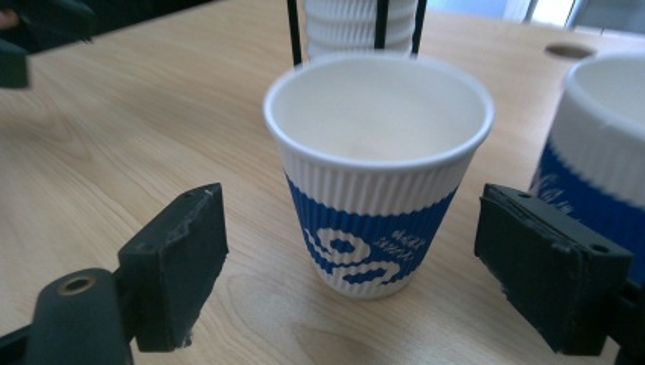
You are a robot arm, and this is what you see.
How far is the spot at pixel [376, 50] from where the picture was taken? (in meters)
Relative to the camera, the spot at pixel [376, 50] sits at a depth of 0.205 metres.
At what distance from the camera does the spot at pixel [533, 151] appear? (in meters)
Looking through the camera, the spot at pixel [533, 151] is about 0.239 metres away.
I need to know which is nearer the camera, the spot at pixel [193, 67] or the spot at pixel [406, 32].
Looking at the spot at pixel [193, 67] and the spot at pixel [406, 32], what sits nearer the lens is the spot at pixel [406, 32].
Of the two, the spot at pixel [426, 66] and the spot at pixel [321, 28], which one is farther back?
Between the spot at pixel [321, 28] and the spot at pixel [426, 66], the one that lies farther from the camera is the spot at pixel [321, 28].
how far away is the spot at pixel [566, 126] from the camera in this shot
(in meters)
The estimated depth of the spot at pixel [566, 126] from the camera is 0.121 metres.
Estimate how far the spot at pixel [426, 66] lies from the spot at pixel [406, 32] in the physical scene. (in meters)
The distance separating the spot at pixel [406, 32] and the spot at pixel [426, 66] is roughly 0.095 metres.
